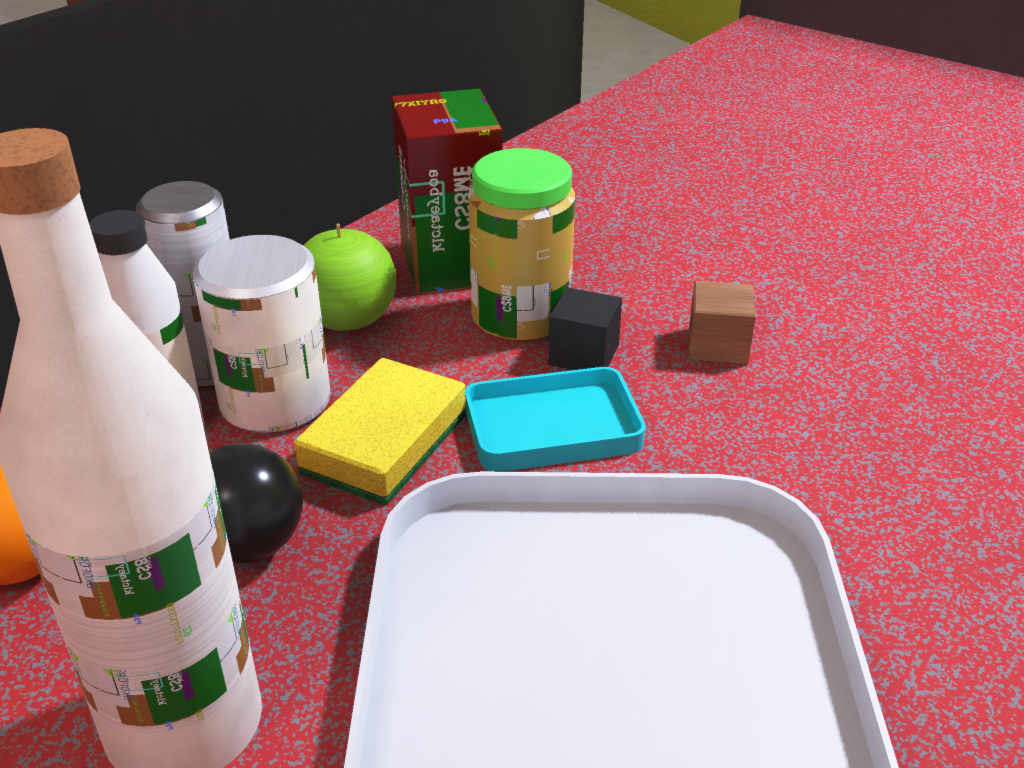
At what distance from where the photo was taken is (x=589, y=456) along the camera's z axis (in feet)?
2.283

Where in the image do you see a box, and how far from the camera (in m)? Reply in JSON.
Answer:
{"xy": [439, 181], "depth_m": 0.801}

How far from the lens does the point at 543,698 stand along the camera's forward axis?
54.7cm

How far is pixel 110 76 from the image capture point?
1010mm

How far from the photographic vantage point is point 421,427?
0.680m

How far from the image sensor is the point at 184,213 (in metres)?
0.679

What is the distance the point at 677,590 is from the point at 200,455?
0.285m

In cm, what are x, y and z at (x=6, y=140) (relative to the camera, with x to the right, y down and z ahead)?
(-16.8, -8.1, 36.6)

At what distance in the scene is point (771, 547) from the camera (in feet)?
2.070

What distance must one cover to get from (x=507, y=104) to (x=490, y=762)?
113.3cm

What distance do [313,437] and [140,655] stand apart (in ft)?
0.760

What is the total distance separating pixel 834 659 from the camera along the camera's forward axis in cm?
56.7

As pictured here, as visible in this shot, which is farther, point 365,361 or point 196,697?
point 365,361

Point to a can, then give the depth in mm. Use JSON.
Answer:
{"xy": [263, 332], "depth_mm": 668}

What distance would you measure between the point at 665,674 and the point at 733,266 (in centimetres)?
42.2

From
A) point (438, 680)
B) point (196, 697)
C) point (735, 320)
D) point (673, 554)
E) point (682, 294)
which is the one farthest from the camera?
point (682, 294)

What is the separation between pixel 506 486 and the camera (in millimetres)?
654

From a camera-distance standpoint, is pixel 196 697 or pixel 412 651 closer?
pixel 196 697

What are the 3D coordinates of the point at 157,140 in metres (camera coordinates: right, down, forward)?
(-0.346, -0.238, 1.077)
